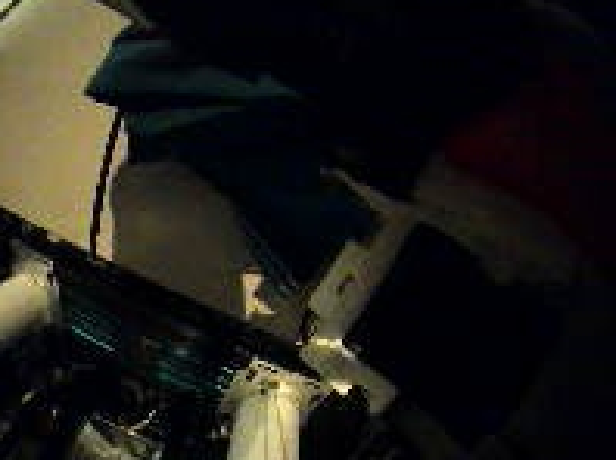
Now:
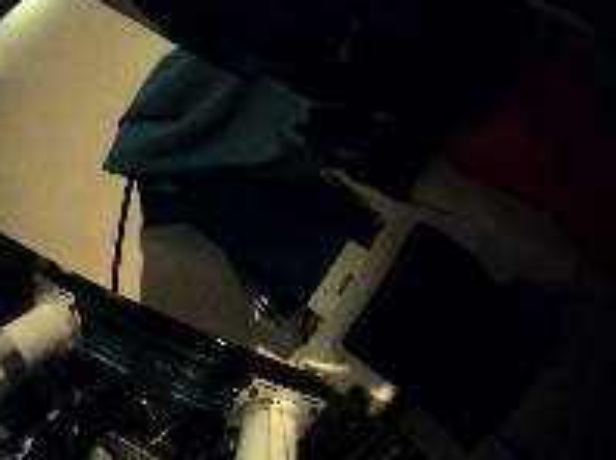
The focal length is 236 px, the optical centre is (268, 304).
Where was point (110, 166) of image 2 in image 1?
[92, 90]
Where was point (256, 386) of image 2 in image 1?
[254, 368]
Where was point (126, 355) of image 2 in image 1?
[109, 331]
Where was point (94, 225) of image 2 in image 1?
[73, 174]
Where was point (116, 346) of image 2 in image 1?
[99, 320]
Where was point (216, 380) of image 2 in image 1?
[209, 360]
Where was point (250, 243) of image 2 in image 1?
[262, 185]
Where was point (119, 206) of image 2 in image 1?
[102, 150]
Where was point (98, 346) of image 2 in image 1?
[78, 320]
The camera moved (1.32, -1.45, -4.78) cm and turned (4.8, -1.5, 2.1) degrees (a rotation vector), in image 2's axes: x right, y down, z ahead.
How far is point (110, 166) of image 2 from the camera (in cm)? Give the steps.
Same point in image 1: (92, 90)
Lens distortion: too large to triangulate
Depth by eye ~ 15.7 cm
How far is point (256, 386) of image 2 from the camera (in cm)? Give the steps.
Same point in image 1: (254, 368)
Lens distortion: small
Without the rotation = (254, 368) rotated by (-4.8, 1.5, -2.1) degrees = (263, 390)
Parallax in x = 263 - 256 = 7 px, too small to triangulate
Depth by eye ~ 37.0 cm
